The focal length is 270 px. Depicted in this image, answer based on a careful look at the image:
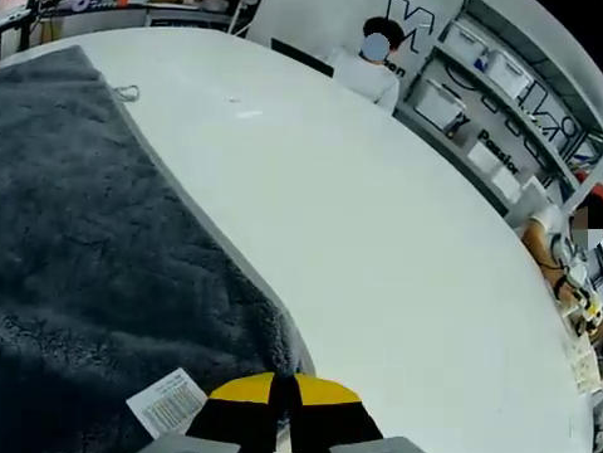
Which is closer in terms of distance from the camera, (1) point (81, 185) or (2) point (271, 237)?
(1) point (81, 185)

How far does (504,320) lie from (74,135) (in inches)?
20.71

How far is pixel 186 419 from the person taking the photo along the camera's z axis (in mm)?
81

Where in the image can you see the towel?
(44, 252)

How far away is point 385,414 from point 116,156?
25.7cm

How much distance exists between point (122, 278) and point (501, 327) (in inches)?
15.86

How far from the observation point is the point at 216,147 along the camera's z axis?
243 millimetres

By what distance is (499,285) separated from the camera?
331 millimetres

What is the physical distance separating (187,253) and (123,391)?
0.08m

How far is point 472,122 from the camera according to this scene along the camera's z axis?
1.76 metres

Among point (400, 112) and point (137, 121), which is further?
point (400, 112)

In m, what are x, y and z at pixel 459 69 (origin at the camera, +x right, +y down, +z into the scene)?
(1.326, -1.328, 1.637)

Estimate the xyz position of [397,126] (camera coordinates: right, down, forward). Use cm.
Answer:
(27.1, -28.3, 67.5)

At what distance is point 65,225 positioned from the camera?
0.11 metres

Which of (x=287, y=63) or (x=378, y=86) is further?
(x=378, y=86)

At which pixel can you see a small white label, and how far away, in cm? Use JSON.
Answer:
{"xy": [167, 403], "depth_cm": 8.3}

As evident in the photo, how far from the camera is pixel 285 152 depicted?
28.8 centimetres

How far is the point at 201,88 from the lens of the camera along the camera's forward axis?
33.4 cm

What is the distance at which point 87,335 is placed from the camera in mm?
82
